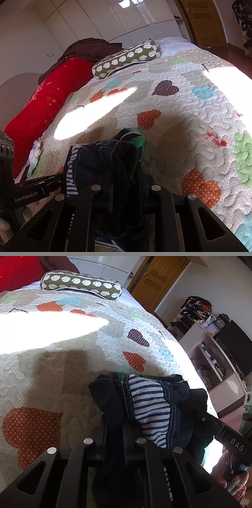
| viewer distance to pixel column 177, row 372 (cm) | 34 |
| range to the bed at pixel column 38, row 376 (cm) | 14 |
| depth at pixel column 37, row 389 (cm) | 13 |
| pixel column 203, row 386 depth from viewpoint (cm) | 40 |
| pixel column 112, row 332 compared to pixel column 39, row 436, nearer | pixel column 39, row 436 |
